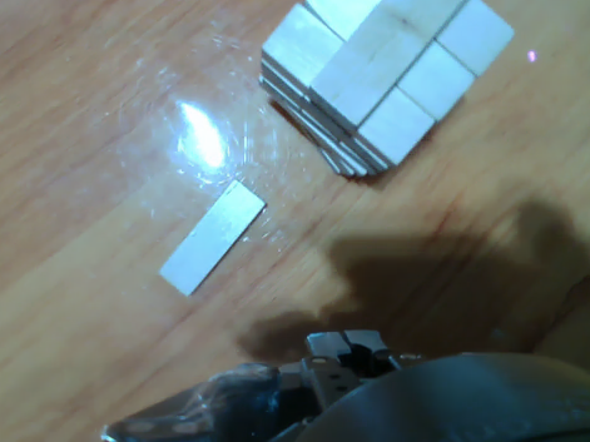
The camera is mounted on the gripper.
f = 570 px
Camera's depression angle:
85 deg
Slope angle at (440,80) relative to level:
4 deg
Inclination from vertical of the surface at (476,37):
82 deg
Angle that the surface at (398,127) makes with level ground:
3 deg
